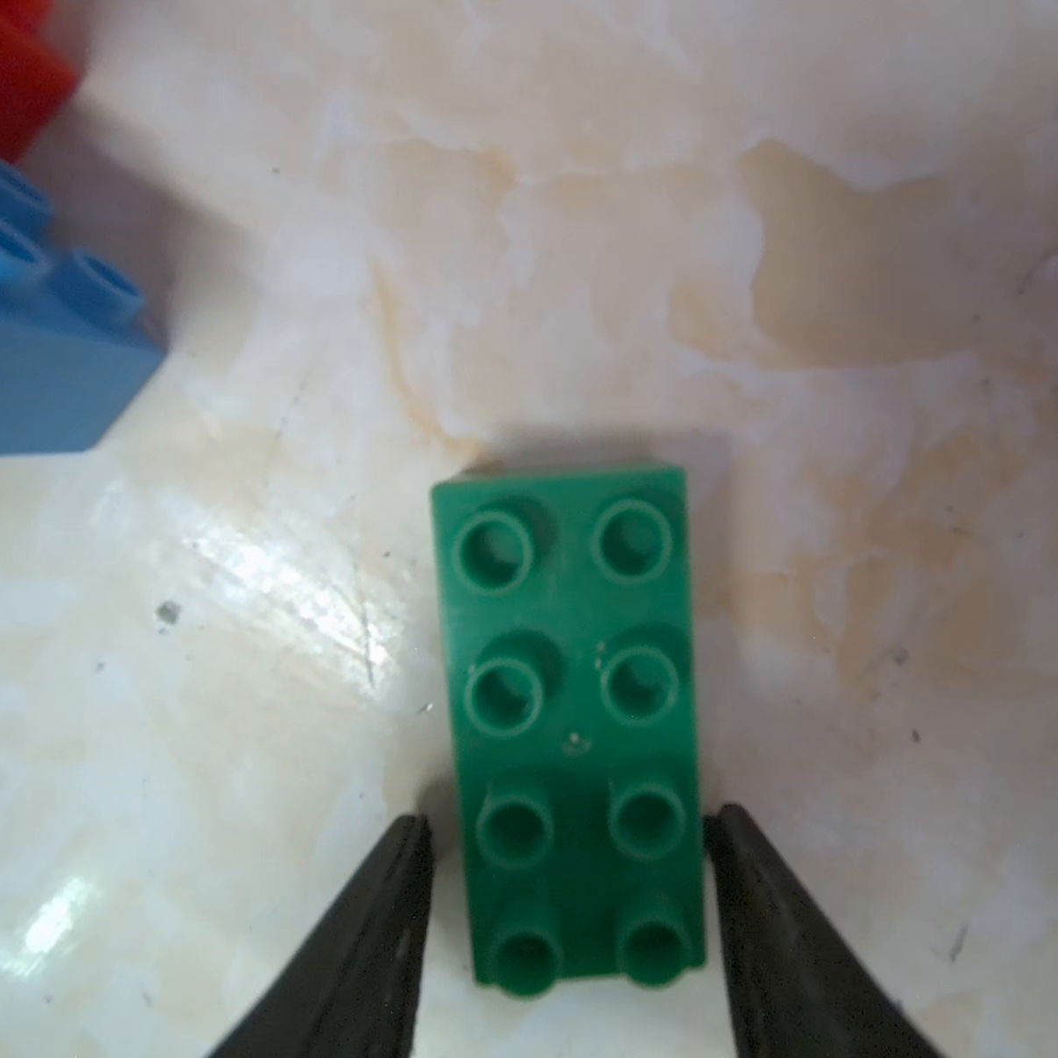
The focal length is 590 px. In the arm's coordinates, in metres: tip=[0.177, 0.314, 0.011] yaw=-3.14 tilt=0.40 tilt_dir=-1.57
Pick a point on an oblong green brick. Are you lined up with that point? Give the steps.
Oblong green brick: at (574, 723)
Going straight down, the gripper lands at: (575, 850)
Error right in the picture ≈ 0.000 m
Error up in the picture ≈ 0.026 m
Picture right, in the arm's axes = (cos(yaw), sin(yaw)) = (cos(-3.14), sin(-3.14)) = (-1.000, -0.002)
Picture up, in the arm's axes = (-sin(yaw), cos(yaw)) = (0.002, -1.000)
Move = error right * picture right + error up * picture up = 0.000 * (-1.000, -0.002) + 0.026 * (0.002, -1.000) = (0.000, -0.026) m
Target = tip + move = (0.177, 0.314) + (0.000, -0.026) = (0.177, 0.288) m
Distance to move = sqrt(0.000^2 + (-0.026)^2) = 0.026 m
Lined up (within 0.02 m)? 0.026 >= 0.02, so no
